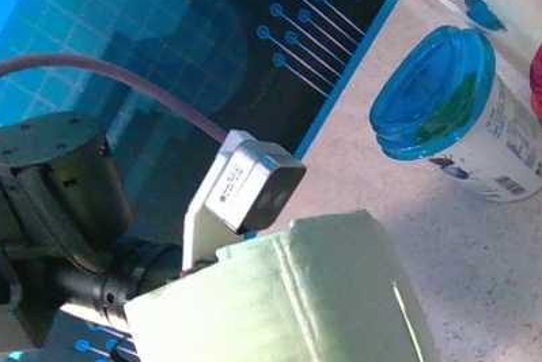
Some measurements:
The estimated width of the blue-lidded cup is 3in.
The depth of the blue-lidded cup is 13in.
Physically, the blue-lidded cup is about 5in in length.
